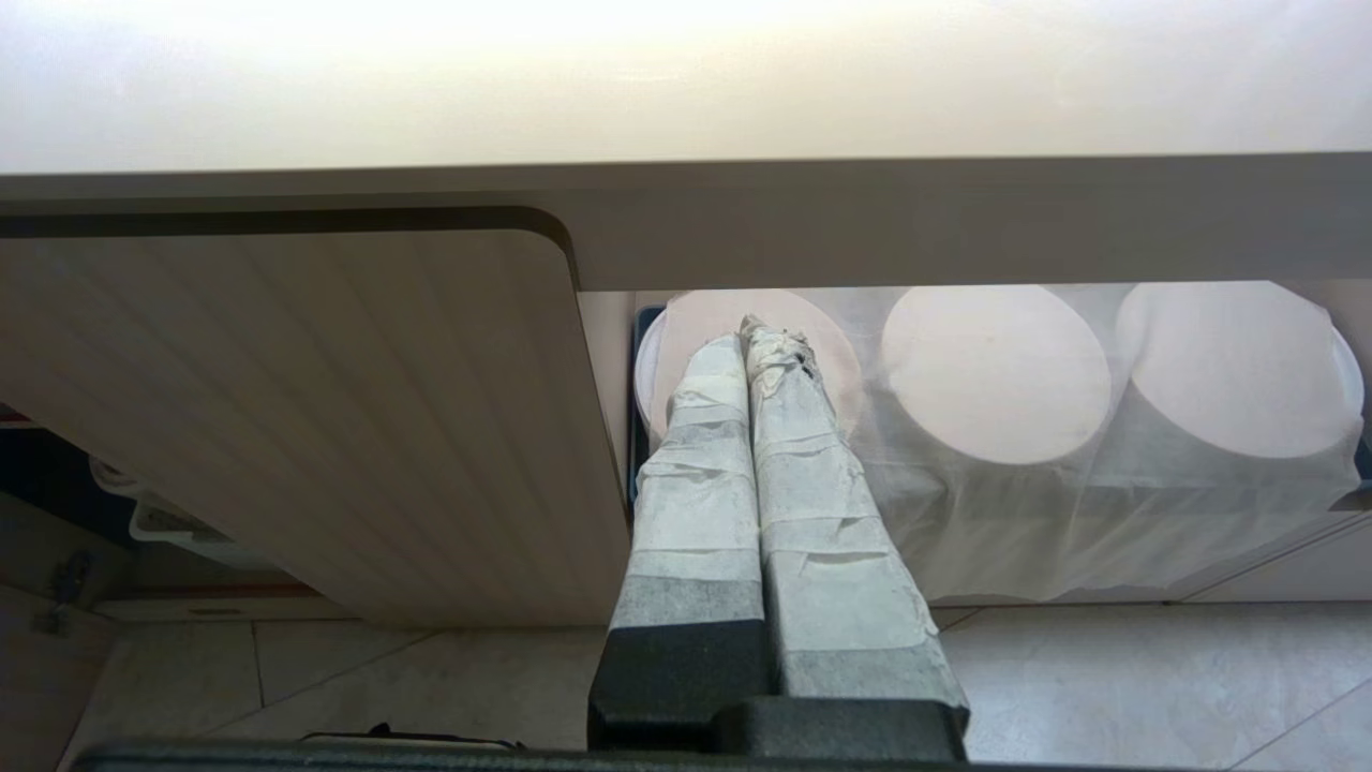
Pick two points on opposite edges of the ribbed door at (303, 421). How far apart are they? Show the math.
True size ≈ 39.7 cm
Edge pixels: (44, 426), (602, 416)
Apparent size = sqrt((602 - 44)^2 + (426 - 416)^2) = 558 px
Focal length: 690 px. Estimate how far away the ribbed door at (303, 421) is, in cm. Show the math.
Distance = focal length * true size / apparent size = 690 * 39.7 / 558 = 49.1 cm
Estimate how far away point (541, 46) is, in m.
0.345
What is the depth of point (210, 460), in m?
0.537
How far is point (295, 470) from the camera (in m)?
0.558
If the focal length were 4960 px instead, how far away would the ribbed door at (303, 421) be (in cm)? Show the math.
Distance = focal length * true size / apparent size = 4960 * 39.7 / 558 = 352.9 cm
